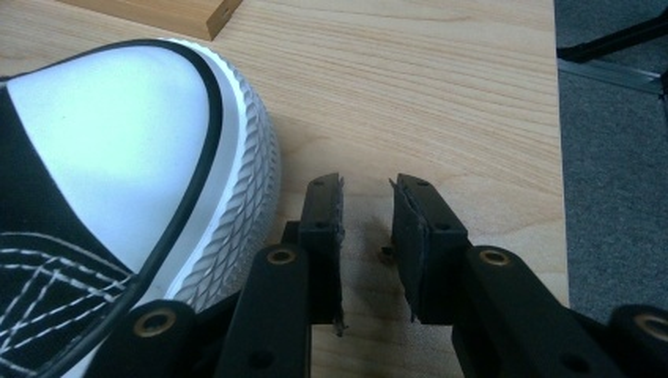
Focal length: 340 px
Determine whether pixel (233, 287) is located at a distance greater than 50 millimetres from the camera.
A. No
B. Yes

B

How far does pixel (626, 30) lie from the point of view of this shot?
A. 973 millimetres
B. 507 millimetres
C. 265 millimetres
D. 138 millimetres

A

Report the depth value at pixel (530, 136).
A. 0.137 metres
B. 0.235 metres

A

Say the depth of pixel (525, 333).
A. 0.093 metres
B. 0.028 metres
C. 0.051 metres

C

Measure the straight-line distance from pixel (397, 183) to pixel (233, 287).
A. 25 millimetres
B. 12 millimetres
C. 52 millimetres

C

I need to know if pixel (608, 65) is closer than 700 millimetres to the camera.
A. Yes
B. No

B

